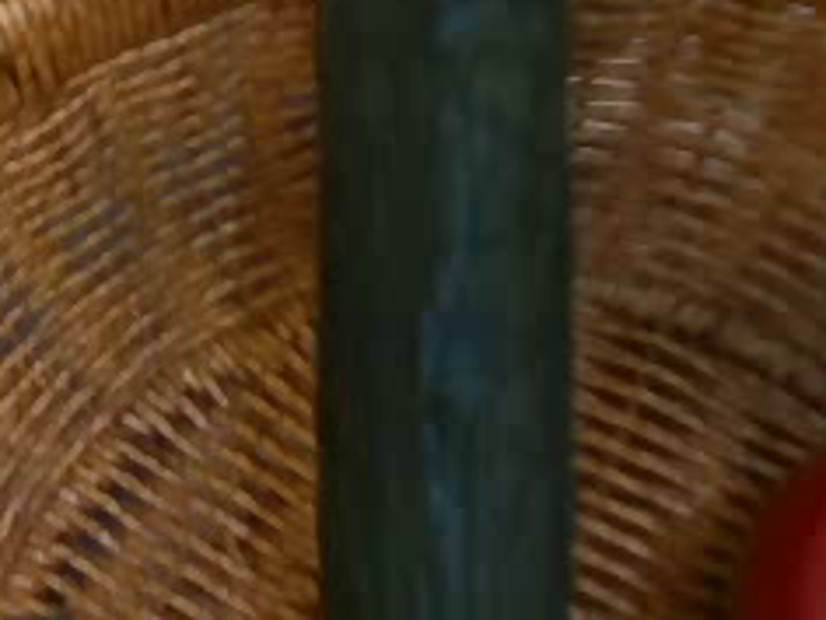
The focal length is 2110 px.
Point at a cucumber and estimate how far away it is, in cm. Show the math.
Location: (442, 362)
Endpoints: (319, 326), (571, 325)
Apparent span = √((571 - 319)² + (326 - 325)²) = 252 px
Actual span ≈ 3.8 cm
Distance = focal length × actual span / apparent span = 2110 × 3.8 / 252 = 31.8 cm
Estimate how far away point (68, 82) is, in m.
0.364
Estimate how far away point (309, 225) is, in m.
0.389
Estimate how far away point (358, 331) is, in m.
0.319
